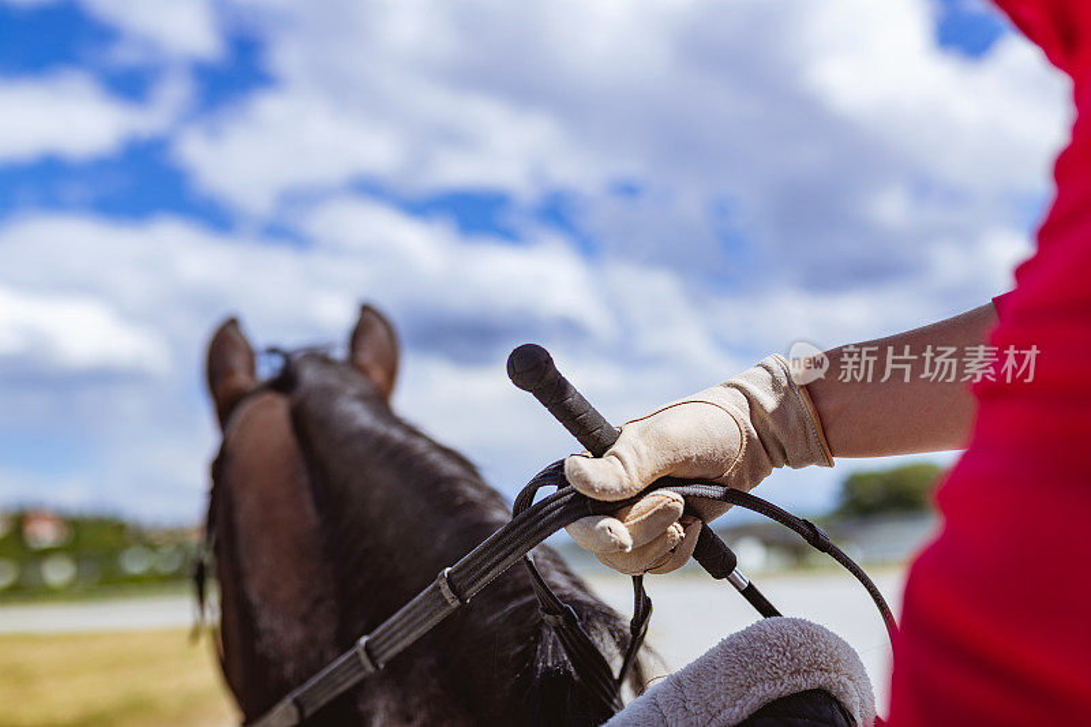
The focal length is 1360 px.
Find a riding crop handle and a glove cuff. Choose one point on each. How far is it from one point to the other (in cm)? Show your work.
Riding crop handle: pixel (600, 439), depth ~ 80.3 cm
Glove cuff: pixel (771, 419), depth ~ 86.5 cm
Difference across the image ~ 11.1 cm
Depth difference = 86.5 - 80.3 = 6.2 cm
Distance = sqrt(difference across the image**2 + depth difference**2) = sqrt(11.1**2 + 6.2**2) = 12.7 cm
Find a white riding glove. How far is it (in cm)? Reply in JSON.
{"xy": [693, 450], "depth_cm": 82.2}
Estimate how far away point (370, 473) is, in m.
1.122
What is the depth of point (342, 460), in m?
1.164
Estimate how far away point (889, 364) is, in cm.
84.5
